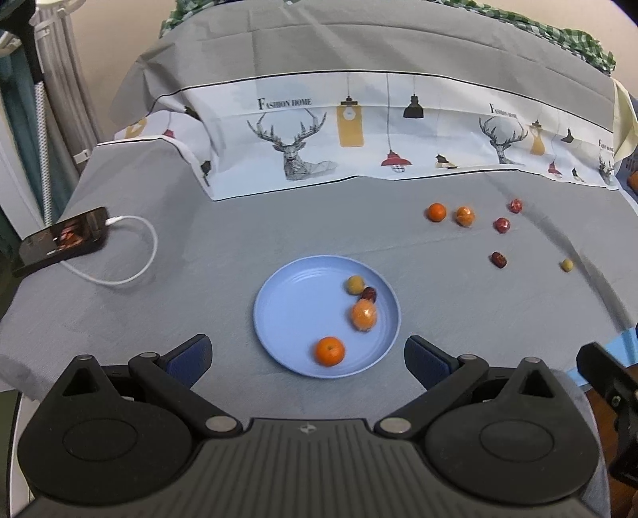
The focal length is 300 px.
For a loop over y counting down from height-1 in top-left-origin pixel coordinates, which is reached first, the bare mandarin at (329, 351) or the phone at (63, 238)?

the bare mandarin

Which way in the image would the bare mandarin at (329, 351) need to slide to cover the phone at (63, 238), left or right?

left

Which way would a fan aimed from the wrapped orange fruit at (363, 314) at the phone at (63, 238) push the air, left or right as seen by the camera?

left

